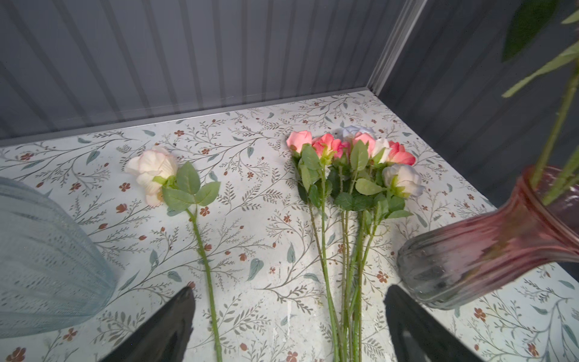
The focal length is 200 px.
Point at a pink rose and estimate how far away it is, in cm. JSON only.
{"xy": [298, 138], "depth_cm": 42.8}
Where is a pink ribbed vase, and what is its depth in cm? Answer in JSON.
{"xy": [461, 260], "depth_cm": 24.7}
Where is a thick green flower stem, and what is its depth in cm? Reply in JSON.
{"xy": [194, 215], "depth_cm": 33.6}
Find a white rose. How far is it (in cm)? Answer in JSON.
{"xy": [155, 162], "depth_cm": 32.5}
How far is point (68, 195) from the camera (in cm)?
32.4
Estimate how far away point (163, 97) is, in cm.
46.0
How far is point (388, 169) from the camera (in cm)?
42.1
